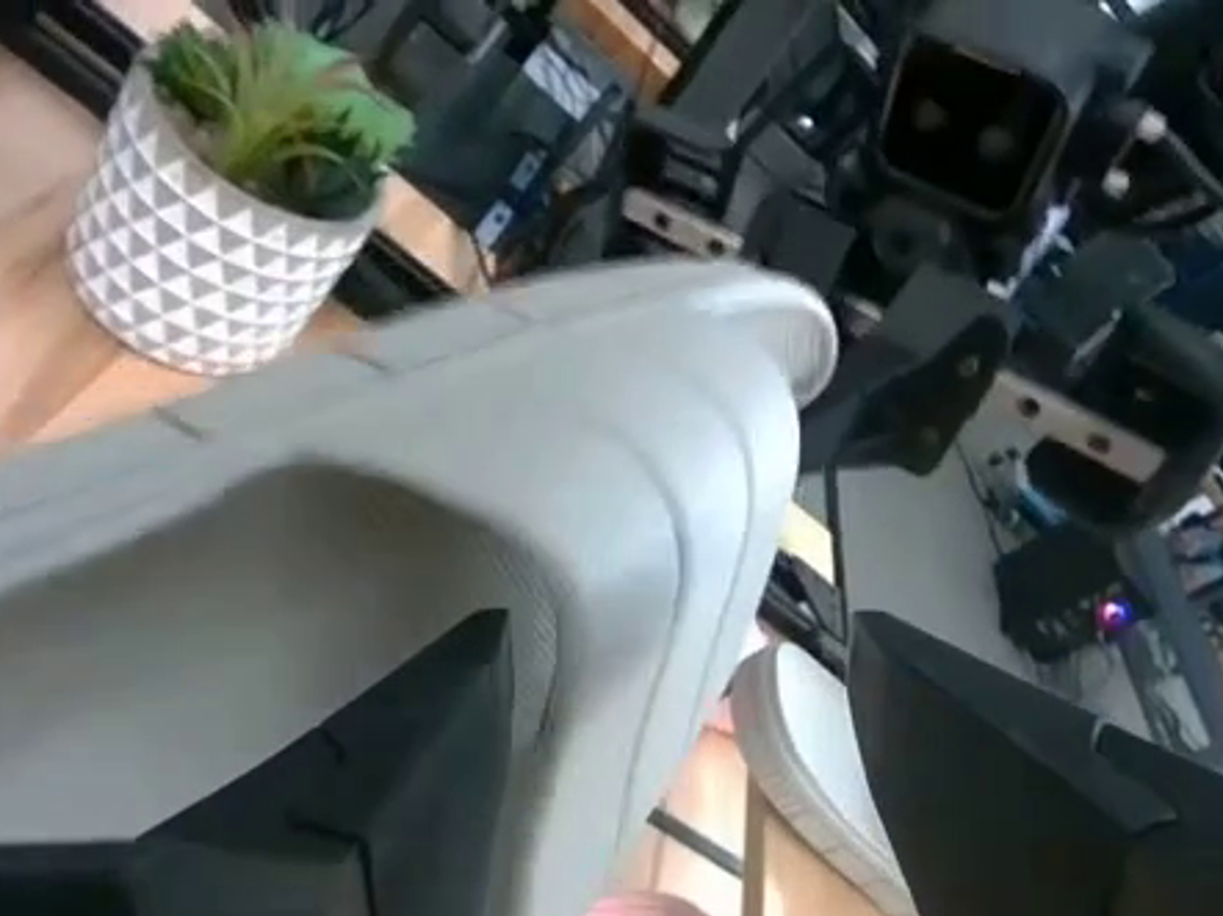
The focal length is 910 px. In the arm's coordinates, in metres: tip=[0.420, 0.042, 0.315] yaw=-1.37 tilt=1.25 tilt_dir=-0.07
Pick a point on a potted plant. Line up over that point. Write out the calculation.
Potted plant: pixel (250, 178)
Where the gripper would land: (647, 682)
Gap right in the picture ~ -0.079 m
Gap up in the picture ~ 0.345 m
Picture right, in the arm's axes = (cos(yaw), sin(yaw)) = (cos(-1.37), sin(-1.37)) = (0.199, -0.980)
Picture up, in the arm's axes = (-sin(yaw), cos(yaw)) = (0.980, 0.199)
Move = gap right * picture right + gap up * picture up = -0.079 * (0.199, -0.980) + 0.345 * (0.980, 0.199) = (0.322, 0.146) m
Target = tip + move = (0.420, 0.042) + (0.322, 0.146) = (0.742, 0.188) m
Length of the move = sqrt(0.322**2 + 0.146**2) = 0.354 m
Lined up already (within 0.02 m)? 0.354 >= 0.02, so no
